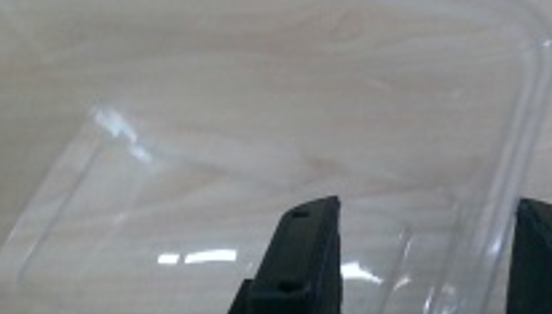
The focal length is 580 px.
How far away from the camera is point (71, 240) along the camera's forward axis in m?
0.20

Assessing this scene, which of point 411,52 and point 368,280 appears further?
point 411,52

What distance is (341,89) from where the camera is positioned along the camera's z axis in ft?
0.65

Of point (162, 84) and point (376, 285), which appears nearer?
point (376, 285)

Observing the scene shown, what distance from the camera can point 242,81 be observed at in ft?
0.69

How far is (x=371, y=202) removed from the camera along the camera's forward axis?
17.3 centimetres

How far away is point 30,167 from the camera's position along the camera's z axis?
0.714 ft

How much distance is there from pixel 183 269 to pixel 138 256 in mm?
17

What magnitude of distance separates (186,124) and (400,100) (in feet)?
0.24

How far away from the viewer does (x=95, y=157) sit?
0.695 feet

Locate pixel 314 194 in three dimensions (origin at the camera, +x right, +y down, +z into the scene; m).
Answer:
(0.012, 0.012, 0.179)

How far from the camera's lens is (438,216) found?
165 millimetres

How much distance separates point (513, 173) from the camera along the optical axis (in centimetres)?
16.4

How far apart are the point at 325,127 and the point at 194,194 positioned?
47 millimetres

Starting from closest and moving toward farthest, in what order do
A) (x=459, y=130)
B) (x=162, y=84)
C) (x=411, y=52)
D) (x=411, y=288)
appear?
(x=411, y=288), (x=459, y=130), (x=411, y=52), (x=162, y=84)

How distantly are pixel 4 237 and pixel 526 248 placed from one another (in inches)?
6.77

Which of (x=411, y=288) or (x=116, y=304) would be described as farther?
(x=116, y=304)

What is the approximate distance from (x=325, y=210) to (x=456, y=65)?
0.11m

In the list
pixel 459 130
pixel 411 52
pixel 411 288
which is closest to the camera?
pixel 411 288

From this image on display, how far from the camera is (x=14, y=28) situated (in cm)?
26.0

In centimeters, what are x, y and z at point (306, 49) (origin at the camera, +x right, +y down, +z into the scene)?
(1.2, -3.7, 21.1)

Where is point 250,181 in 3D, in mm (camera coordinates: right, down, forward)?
(-7, 8, 188)

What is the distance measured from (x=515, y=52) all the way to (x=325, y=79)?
0.06m
